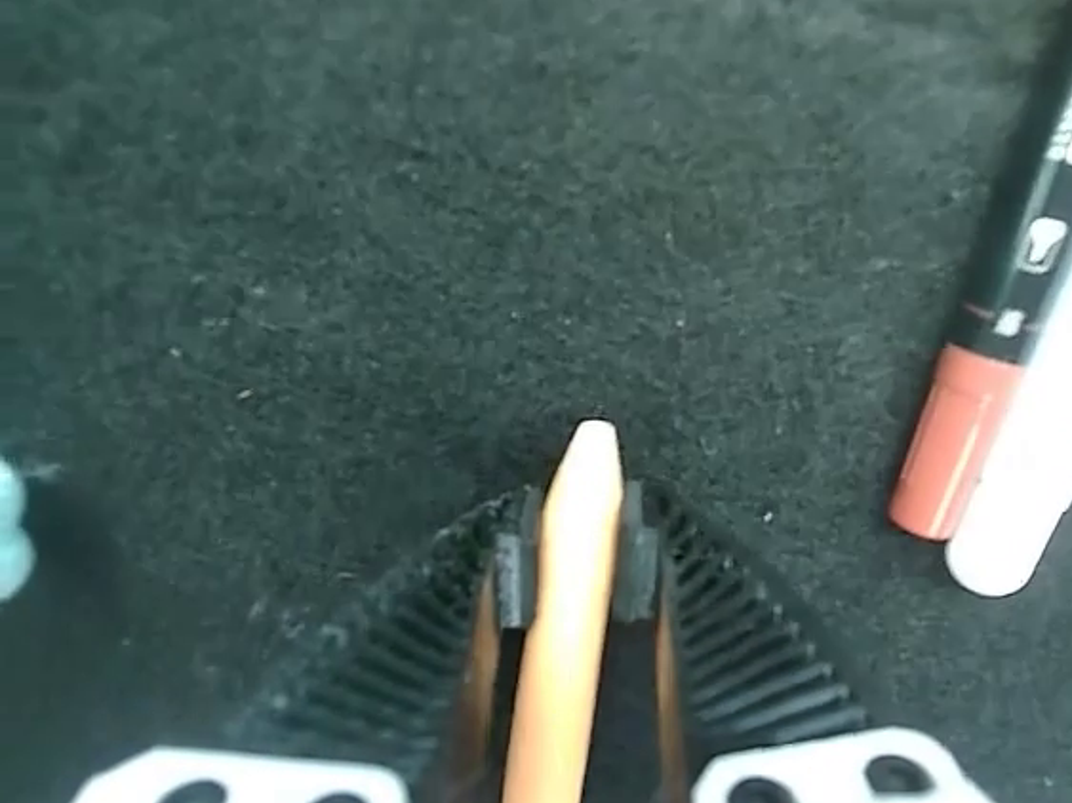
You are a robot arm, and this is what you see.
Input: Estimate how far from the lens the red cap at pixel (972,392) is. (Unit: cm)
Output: 13.0 cm
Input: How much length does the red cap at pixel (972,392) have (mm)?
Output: 30 mm
